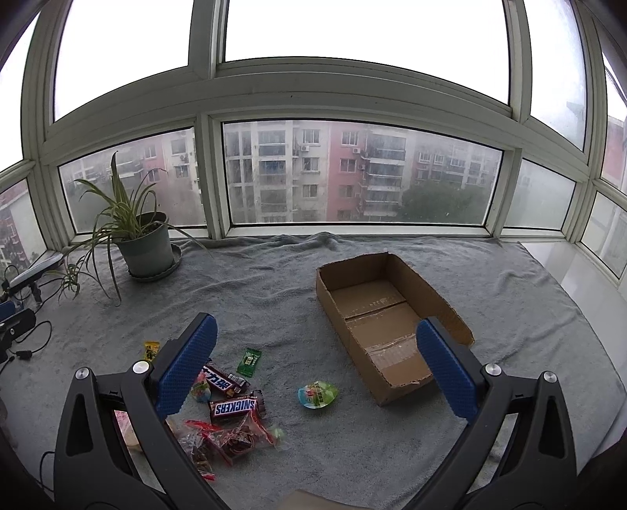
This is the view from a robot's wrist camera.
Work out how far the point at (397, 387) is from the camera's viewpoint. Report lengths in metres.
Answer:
I'd say 0.231 metres.
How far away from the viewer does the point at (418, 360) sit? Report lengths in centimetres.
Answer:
32.4 centimetres, roughly.
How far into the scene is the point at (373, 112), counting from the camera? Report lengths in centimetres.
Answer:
That's 46.5 centimetres.
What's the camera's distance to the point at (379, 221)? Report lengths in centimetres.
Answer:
The depth is 67.4 centimetres.
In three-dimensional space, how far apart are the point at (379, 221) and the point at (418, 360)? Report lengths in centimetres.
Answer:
About 43.2 centimetres apart.
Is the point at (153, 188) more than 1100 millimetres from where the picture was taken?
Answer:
No
